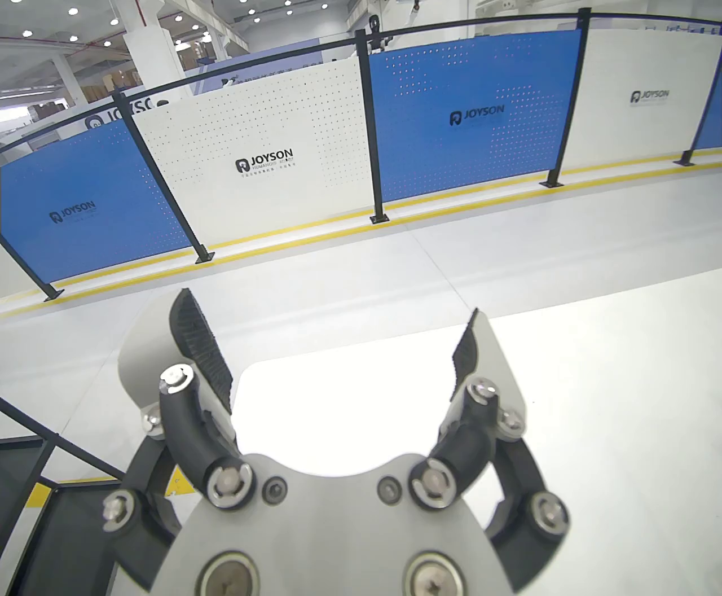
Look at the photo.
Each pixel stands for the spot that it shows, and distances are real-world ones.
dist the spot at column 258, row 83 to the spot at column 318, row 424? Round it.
191 cm
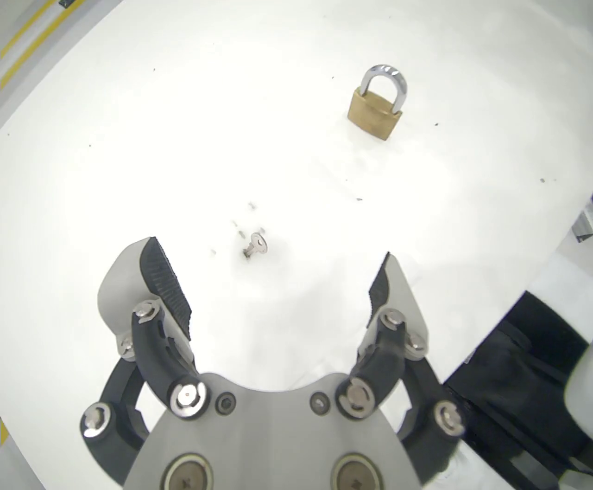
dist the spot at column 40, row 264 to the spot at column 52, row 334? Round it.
8 cm
